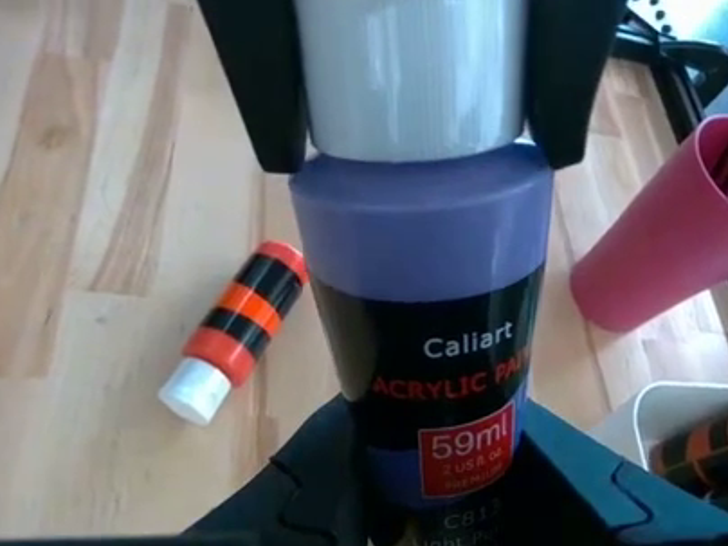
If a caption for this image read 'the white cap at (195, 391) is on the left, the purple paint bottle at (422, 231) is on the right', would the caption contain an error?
no
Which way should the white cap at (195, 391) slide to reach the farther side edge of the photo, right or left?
right
